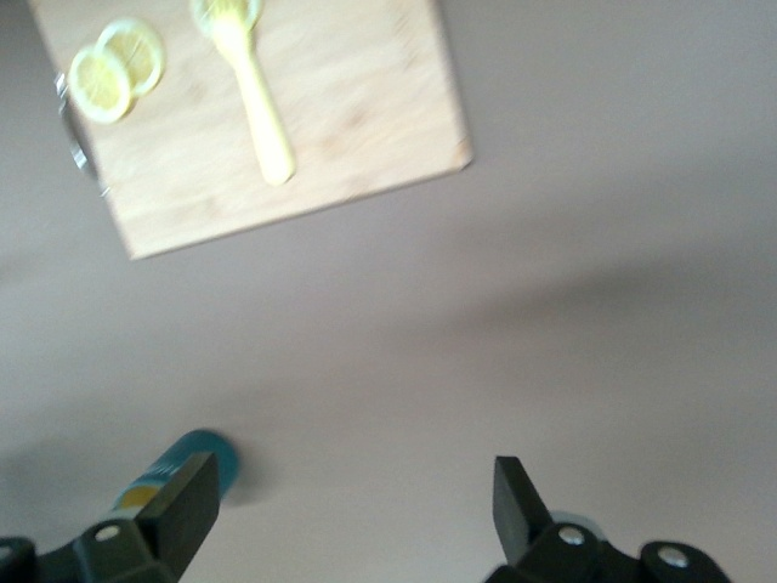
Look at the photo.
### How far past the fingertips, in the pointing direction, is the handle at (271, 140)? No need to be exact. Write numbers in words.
Twenty-seven centimetres

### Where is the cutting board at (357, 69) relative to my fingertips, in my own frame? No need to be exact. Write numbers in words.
Left by two centimetres; up by twenty-two centimetres; forward by twenty-six centimetres

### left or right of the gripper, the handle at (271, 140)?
Left

